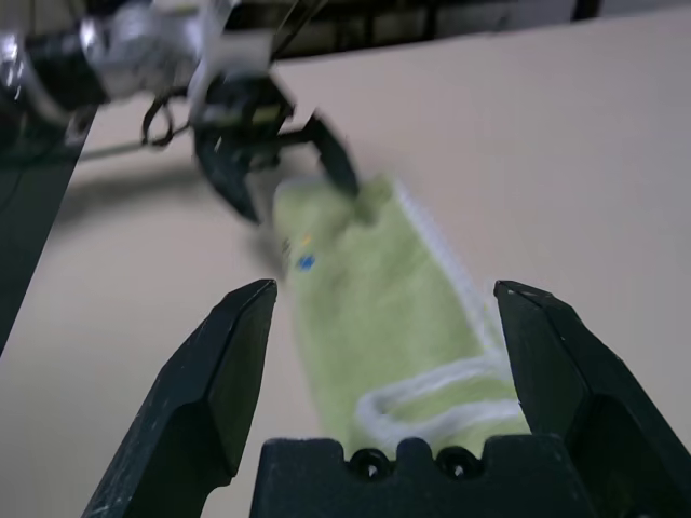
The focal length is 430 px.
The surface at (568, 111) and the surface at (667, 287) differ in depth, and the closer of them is the surface at (667, 287).
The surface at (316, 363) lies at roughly 249 mm from the camera.
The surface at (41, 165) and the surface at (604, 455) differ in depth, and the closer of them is the surface at (604, 455).
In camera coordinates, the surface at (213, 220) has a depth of 353 mm.
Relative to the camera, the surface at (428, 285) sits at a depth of 285 mm.
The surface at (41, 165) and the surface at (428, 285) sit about 377 mm from each other.
